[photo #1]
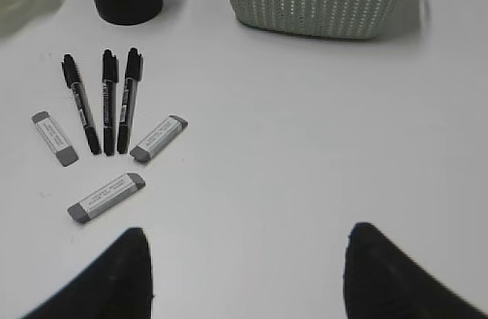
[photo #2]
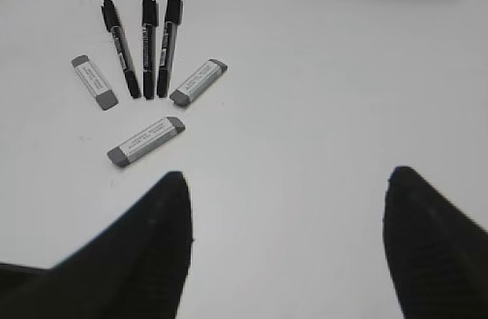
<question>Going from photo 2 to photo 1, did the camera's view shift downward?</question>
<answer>no</answer>
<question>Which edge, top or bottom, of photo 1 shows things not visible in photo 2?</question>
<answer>top</answer>
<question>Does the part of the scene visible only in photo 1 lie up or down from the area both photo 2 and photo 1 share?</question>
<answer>up</answer>
